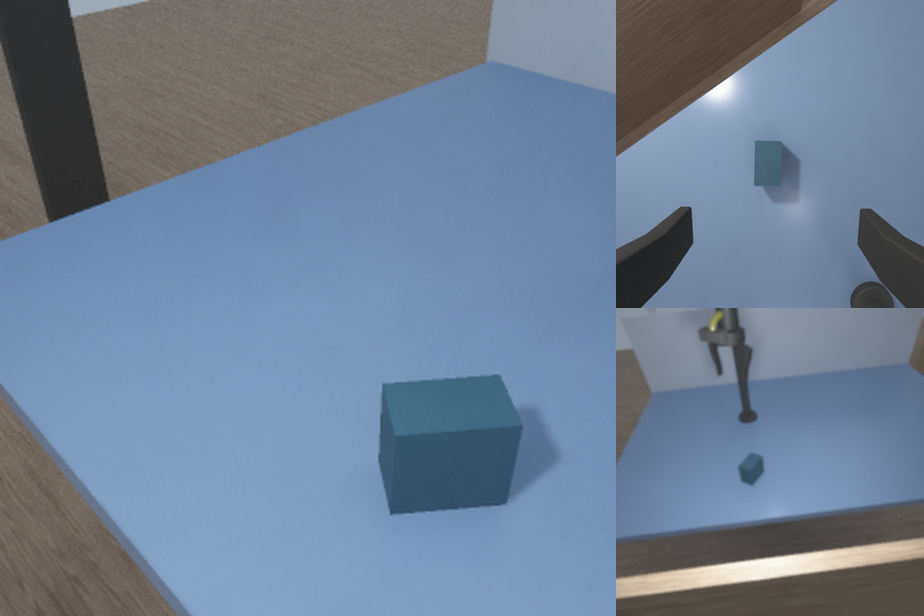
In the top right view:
Guess how far pixel (855, 110) is from the lens. Use a full sentence.
Answer:
Along the camera's viewing axis, pixel (855, 110) is 47.0 centimeters out.
the depth at pixel (700, 78)? Use a full sentence.
Answer:
The distance between the lens and pixel (700, 78) is 121.4 centimeters.
How far back from the lens is the block at (767, 163)? Use a full sentence.
Answer:
The depth at the block at (767, 163) is 40.2 centimeters.
